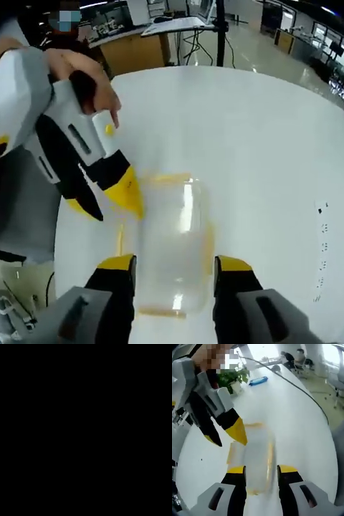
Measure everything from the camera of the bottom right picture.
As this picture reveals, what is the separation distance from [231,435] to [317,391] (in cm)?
244.9

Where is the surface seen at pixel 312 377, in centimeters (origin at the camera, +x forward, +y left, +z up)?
(196.2, -223.9, 218.7)

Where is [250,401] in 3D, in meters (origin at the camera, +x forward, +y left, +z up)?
(0.437, 0.043, 0.170)

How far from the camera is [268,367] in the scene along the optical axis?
1.040 metres

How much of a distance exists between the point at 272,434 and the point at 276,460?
0.308ft

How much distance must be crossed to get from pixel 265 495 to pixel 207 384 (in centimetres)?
26.8

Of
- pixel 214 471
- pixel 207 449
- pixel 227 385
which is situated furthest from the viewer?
pixel 227 385

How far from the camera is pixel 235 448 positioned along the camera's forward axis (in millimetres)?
281

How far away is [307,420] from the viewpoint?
24.5 cm

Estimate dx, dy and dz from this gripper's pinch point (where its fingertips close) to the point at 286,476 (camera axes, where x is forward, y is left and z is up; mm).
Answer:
(-53, -30, -3)

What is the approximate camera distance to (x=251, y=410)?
38.5 cm

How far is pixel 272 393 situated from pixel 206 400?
16.53 inches

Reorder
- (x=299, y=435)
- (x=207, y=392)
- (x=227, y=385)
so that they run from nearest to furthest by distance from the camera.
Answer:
(x=207, y=392) < (x=299, y=435) < (x=227, y=385)

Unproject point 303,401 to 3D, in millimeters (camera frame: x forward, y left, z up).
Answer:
(303, -221, 138)

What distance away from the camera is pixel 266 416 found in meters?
0.323

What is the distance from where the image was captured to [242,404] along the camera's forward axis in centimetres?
45.5

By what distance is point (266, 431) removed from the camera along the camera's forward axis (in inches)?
10.96

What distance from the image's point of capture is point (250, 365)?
7.154 ft

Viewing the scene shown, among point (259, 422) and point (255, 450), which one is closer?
point (255, 450)

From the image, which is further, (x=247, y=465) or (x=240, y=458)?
(x=240, y=458)

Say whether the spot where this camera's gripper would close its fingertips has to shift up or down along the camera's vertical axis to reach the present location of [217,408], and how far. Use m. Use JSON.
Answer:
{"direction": "up", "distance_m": 0.078}

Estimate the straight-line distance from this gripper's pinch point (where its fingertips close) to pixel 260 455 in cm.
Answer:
11.4

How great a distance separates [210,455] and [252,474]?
239 millimetres

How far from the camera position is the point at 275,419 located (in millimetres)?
299

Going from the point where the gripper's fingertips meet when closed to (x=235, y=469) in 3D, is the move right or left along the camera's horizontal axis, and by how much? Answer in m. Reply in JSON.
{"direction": "left", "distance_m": 0.034}

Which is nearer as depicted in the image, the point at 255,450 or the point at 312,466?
the point at 312,466

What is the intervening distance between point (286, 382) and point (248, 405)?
1.136 ft
